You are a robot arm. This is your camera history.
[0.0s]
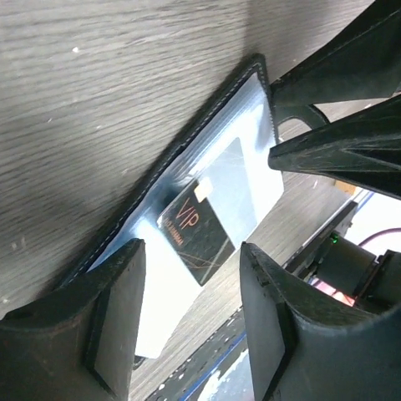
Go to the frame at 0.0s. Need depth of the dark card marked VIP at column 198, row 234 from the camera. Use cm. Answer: 18.0 cm.
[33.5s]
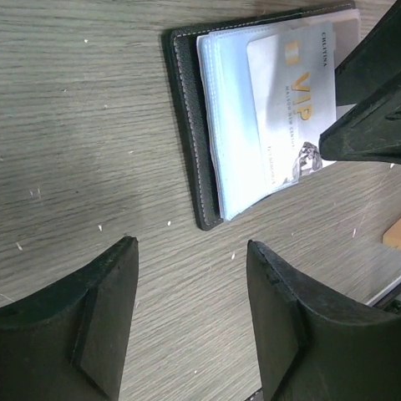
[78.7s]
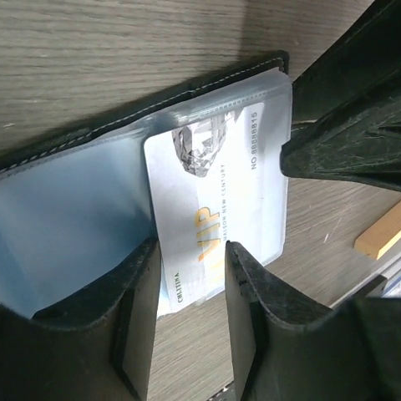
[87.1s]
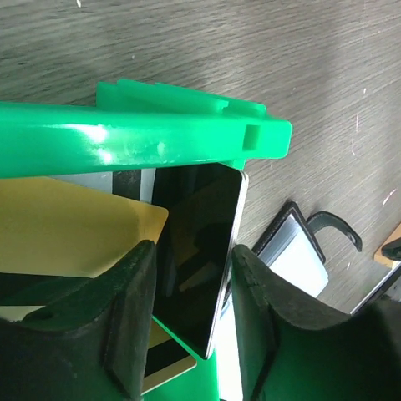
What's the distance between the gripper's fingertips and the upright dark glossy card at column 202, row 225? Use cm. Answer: 1.3 cm.
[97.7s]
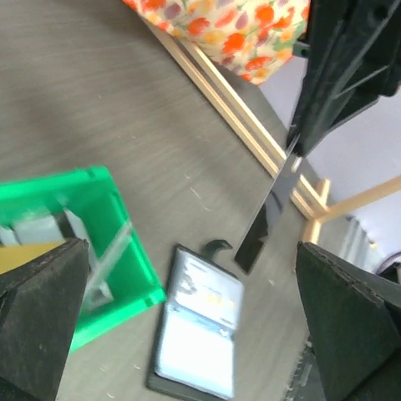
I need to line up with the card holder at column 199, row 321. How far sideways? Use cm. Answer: Right by 0.5 cm.
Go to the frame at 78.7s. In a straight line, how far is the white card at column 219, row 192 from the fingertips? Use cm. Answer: 2.5 cm.
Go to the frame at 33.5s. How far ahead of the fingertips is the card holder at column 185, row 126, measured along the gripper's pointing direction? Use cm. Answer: 6.0 cm.
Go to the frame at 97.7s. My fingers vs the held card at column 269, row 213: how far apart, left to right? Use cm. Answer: Right by 4.3 cm.
